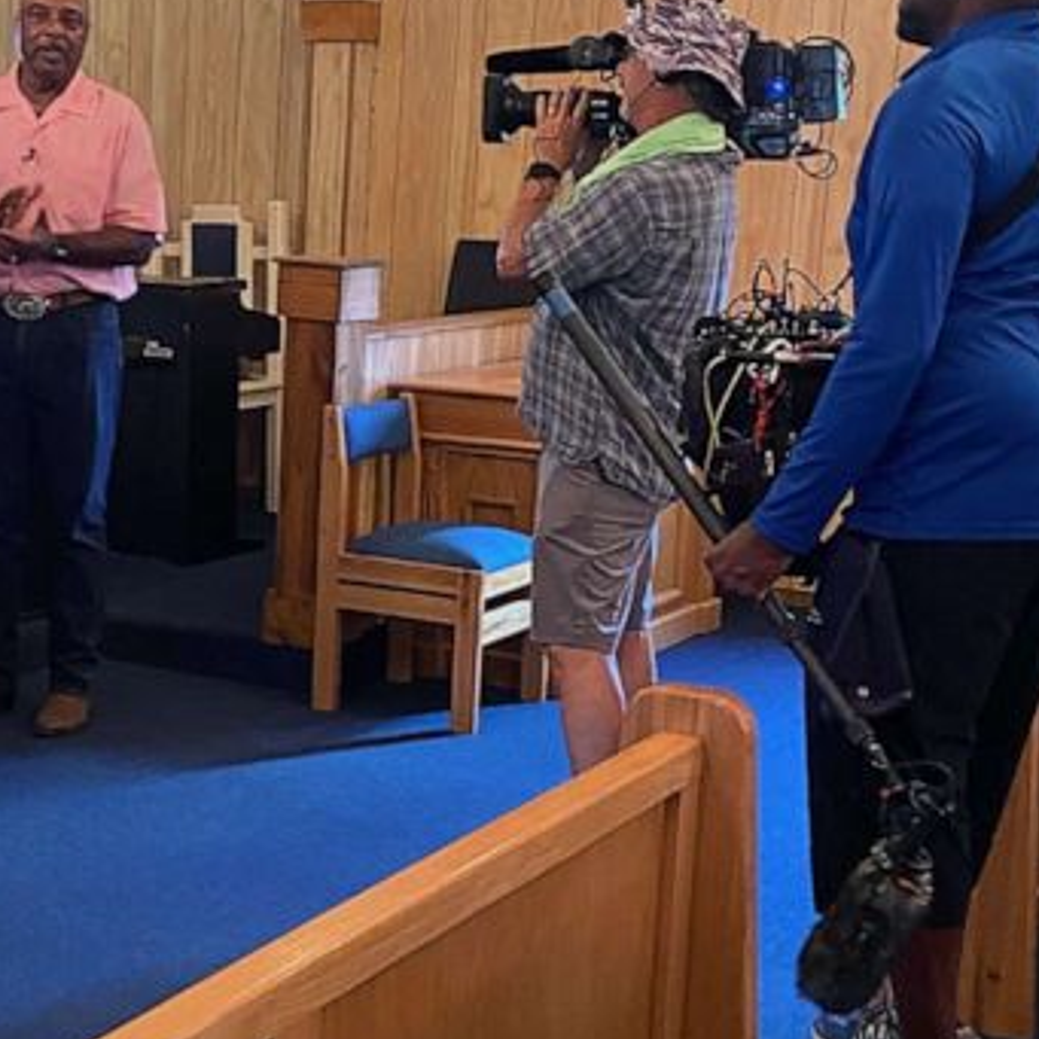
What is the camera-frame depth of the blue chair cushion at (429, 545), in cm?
512.1
